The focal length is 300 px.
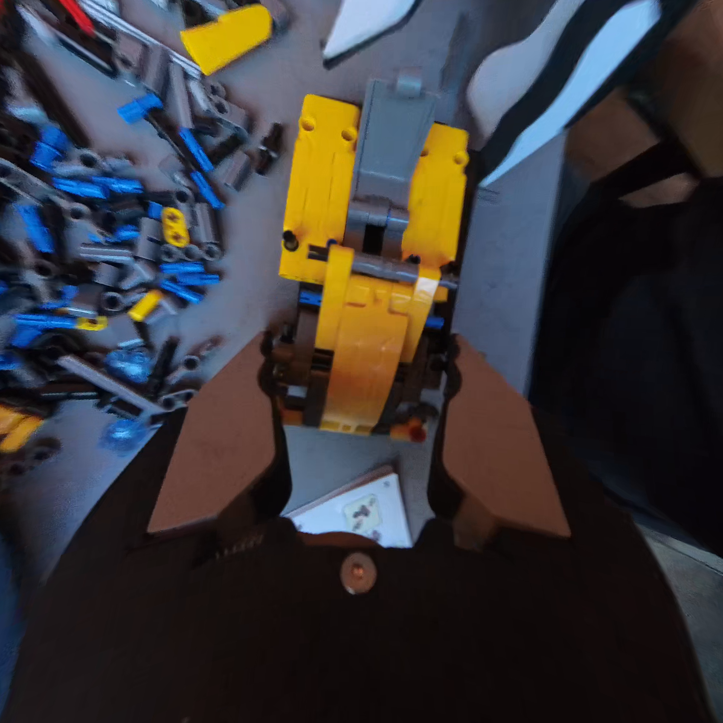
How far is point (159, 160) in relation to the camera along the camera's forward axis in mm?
127

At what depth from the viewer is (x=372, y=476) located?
185 millimetres

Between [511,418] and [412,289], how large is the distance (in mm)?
54

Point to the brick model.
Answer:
[371,250]

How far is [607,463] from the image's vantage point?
0.325 metres

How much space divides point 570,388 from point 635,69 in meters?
0.270

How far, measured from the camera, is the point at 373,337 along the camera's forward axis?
112 millimetres

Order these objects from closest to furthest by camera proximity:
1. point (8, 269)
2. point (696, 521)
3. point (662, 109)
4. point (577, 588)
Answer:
point (577, 588), point (8, 269), point (696, 521), point (662, 109)

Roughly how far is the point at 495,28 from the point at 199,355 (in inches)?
10.10

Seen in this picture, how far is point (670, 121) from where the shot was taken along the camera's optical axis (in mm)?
324

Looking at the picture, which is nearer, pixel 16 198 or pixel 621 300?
pixel 16 198

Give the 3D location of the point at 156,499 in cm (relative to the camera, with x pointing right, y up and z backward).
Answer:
(-4.4, -2.9, -6.5)

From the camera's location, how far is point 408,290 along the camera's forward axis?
109mm

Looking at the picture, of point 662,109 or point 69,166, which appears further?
point 662,109

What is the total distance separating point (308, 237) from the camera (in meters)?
0.119

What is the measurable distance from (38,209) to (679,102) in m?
0.548

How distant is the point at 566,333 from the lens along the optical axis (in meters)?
0.328

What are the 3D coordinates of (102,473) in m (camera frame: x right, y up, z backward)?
(-0.110, -0.048, -0.130)
